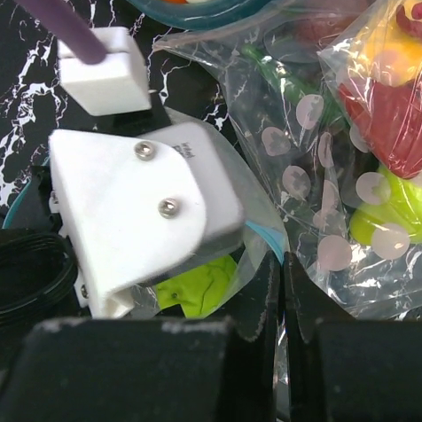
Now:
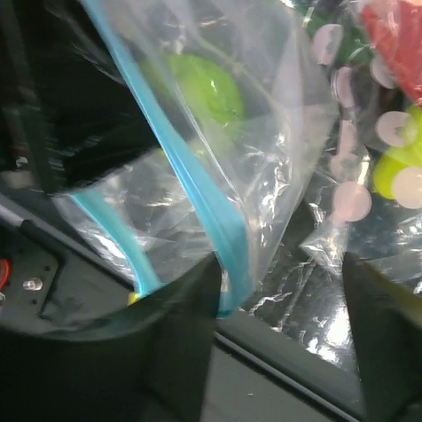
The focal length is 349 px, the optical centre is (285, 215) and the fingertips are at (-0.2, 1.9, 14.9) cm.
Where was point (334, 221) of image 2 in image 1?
[318, 270]
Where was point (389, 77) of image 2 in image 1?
[365, 145]
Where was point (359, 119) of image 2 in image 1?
[337, 177]
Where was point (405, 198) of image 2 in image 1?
[383, 251]
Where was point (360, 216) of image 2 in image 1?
[343, 266]
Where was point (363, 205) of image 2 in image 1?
[345, 256]
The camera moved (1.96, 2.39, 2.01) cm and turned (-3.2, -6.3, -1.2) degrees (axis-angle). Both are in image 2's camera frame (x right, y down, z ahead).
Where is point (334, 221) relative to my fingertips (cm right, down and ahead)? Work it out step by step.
In image 1: (318, 270)
Lens distortion: small
Corrected for the turn = (318, 270) rotated by (3.2, 6.3, 1.2) degrees = (356, 252)
Shift in y = 252 − 221 = 31 px
Pixels from centre = 252 − 215 = 37 px
Depth = (focal length × move down − pixels from centre × move ahead) ÷ shift = (349 × 2.39 − 37 × 2.01) ÷ 31 = (834.11 − 74.37) ÷ 31 = 759.74 ÷ 31 = 24.5 cm
Right of the camera = (x − centre x) × depth ÷ focal length = (334 − 285) × 24.5 ÷ 349 = 3.4 cm
Down from the camera = (y − centre y) × depth ÷ focal length = (221 − 215) × 24.5 ÷ 349 = 0.4 cm
From the fingertips = (right, down, depth) − fingertips = (3.4, 0.4, 24.5) − (-0.2, 1.9, 14.9) = (3.6, -1.5, 9.6) cm
Between the fingers? no
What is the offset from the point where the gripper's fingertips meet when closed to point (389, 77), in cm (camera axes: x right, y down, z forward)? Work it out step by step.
In image 1: (365, 145)
Lens distortion: small
Corrected for the turn = (365, 145) rotated by (3.2, 6.3, 1.2) degrees = (410, 124)
Shift in y = 124 − 77 = 47 px
Pixels from centre = 124 − 215 = -91 px
Depth = (focal length × move down − pixels from centre × move ahead) ÷ shift = (349 × 2.39 − (-91) × 2.01) ÷ 47 = (834.11 − (-182.91)) ÷ 47 = 1017.02 ÷ 47 = 21.6 cm
Right of the camera = (x − centre x) × depth ÷ focal length = (389 − 285) × 21.6 ÷ 349 = 6.4 cm
Down from the camera = (y − centre y) × depth ÷ focal length = (77 − 215) × 21.6 ÷ 349 = -8.5 cm
From the fingertips = (right, down, depth) − fingertips = (6.4, -8.5, 21.6) − (-0.2, 1.9, 14.9) = (6.6, -10.4, 6.7) cm
Between the fingers? no
